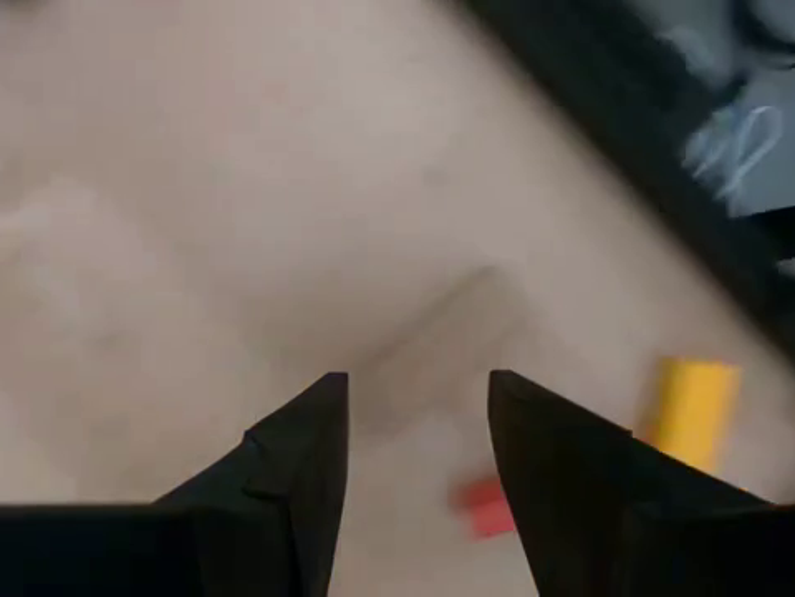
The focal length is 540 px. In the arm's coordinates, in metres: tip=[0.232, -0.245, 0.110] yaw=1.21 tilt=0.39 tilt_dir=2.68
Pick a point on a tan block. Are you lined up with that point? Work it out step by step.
Tan block: at (439, 337)
Spot straight below the gripper: (385, 352)
Error right in the image ≈ 0.021 m
Error up in the image ≈ 0.006 m
Image right, in the arm's axes = (cos(yaw), sin(yaw)) = (cos(1.21), sin(1.21)) = (0.353, 0.936)
Image up, in the arm's axes = (-sin(yaw), cos(yaw)) = (-0.936, 0.353)
Move = error right × image right + error up × image up = 0.021 × (0.353, 0.936) + 0.006 × (-0.936, 0.353) = (0.002, 0.022) m
Target = tip + move = (0.232, -0.245) + (0.002, 0.022) = (0.234, -0.223) m
Distance to move = √(0.002² + 0.022²) = 0.022 m
Lined up (within 0.02 m)? 0.022 ≥ 0.02, so no
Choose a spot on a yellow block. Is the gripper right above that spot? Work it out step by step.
Yellow block: at (694, 412)
Spot straight below the gripper: (385, 352)
Error right in the image ≈ 0.125 m
Error up in the image ≈ -0.025 m
Image right, in the arm's axes = (cos(yaw), sin(yaw)) = (cos(1.21), sin(1.21)) = (0.353, 0.936)
Image up, in the arm's axes = (-sin(yaw), cos(yaw)) = (-0.936, 0.353)
Move = error right × image right + error up × image up = 0.125 × (0.353, 0.936) + (-0.025) × (-0.936, 0.353) = (0.068, 0.108) m
Target = tip + move = (0.232, -0.245) + (0.068, 0.108) = (0.300, -0.137) m
Distance to move = √(0.068² + 0.108²) = 0.128 m
Lined up (within 0.02 m)? 0.128 ≥ 0.02, so no
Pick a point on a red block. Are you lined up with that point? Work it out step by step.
Red block: at (484, 504)
Spot straight below the gripper: (385, 352)
Error right in the image ≈ 0.041 m
Error up in the image ≈ -0.064 m
Image right, in the arm's axes = (cos(yaw), sin(yaw)) = (cos(1.21), sin(1.21)) = (0.353, 0.936)
Image up, in the arm's axes = (-sin(yaw), cos(yaw)) = (-0.936, 0.353)
Move = error right × image right + error up × image up = 0.041 × (0.353, 0.936) + (-0.064) × (-0.936, 0.353) = (0.074, 0.016) m
Target = tip + move = (0.232, -0.245) + (0.074, 0.016) = (0.306, -0.229) m
Distance to move = √(0.074² + 0.016²) = 0.076 m
Lined up (within 0.02 m)? 0.076 ≥ 0.02, so no
